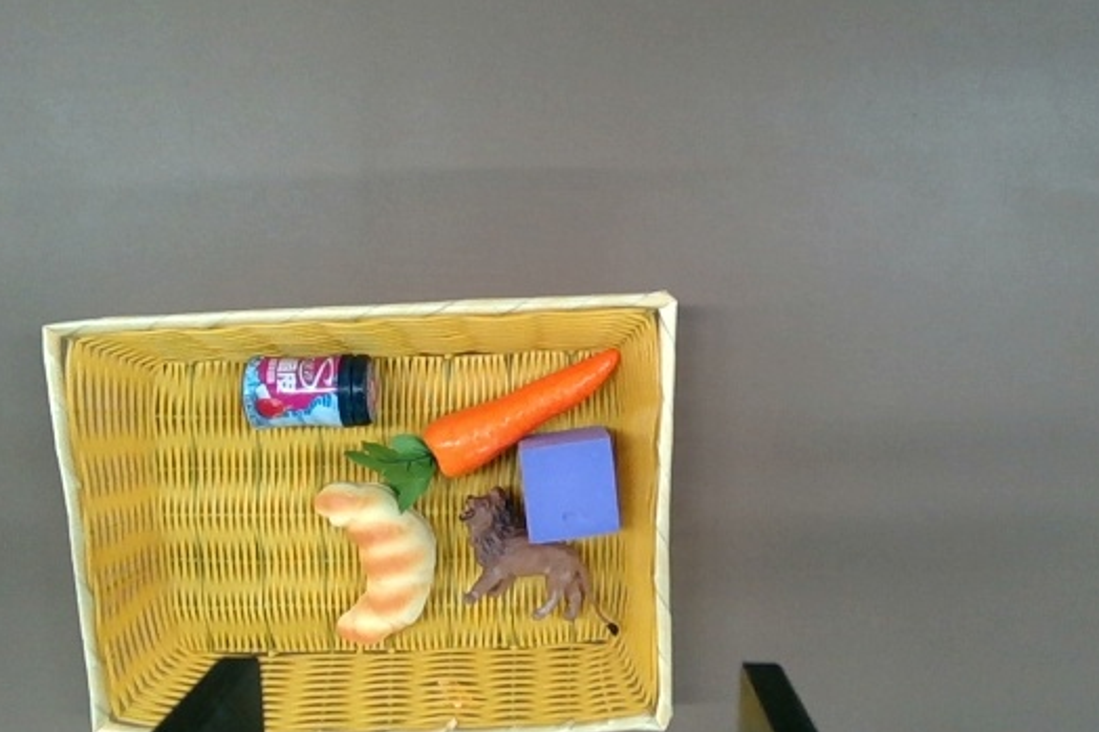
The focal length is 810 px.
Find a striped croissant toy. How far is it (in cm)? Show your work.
Position in the image: (397, 544)
Endpoints: (368, 486), (394, 633)
Apparent size = sqrt((394 - 368)^2 + (633 - 486)^2) = 149 px
Physical size: about 10.4 cm
Depth = focal length * physical size / apparent size = 810 * 10.4 / 149 = 56.5 cm
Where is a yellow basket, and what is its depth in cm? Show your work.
Position in the image: (206, 554)
Endpoints: (72, 540), (667, 513)
Apparent size = sqrt((667 - 72)^2 + (540 - 513)^2) = 596 px
Physical size: about 38.5 cm
Depth = focal length * physical size / apparent size = 810 * 38.5 / 596 = 52.3 cm
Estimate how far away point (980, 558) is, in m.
0.594
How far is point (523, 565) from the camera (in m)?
0.555
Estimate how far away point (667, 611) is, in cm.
52.7
